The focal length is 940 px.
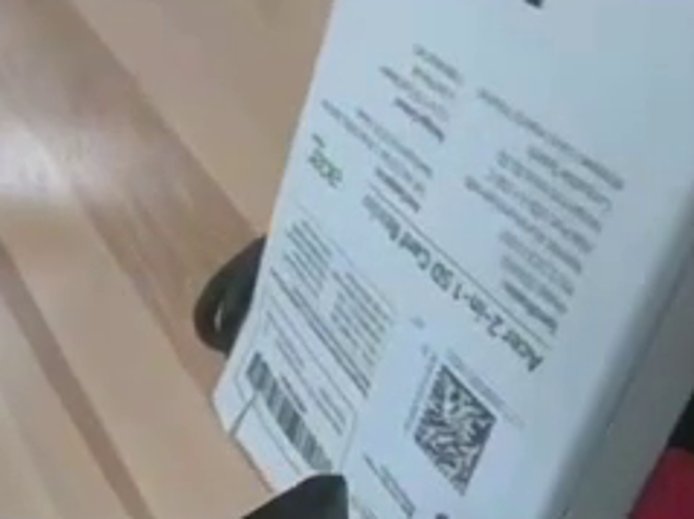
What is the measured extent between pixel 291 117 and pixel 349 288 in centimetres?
9.2

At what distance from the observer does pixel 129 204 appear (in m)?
0.285

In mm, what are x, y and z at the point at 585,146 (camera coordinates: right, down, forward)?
(27, -13, 106)

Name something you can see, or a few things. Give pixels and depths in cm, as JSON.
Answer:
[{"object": "white printed packet", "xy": [544, 198], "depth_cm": 11.0}]

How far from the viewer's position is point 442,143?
0.128 meters

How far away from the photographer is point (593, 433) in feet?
0.339

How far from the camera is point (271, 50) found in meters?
0.236

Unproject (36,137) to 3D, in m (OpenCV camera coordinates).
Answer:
(-0.103, -0.040, 0.338)

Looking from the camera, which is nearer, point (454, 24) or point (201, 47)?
point (454, 24)

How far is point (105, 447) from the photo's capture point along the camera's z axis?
28.9cm

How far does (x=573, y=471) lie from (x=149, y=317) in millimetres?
186

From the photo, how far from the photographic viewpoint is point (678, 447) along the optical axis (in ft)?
0.379

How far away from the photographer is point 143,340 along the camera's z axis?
0.275m

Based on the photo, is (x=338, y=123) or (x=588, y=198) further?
(x=338, y=123)

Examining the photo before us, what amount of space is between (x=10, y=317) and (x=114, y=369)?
7.8 cm

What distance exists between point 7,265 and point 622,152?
291 mm

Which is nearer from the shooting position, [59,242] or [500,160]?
[500,160]

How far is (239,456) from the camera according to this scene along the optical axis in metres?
0.236
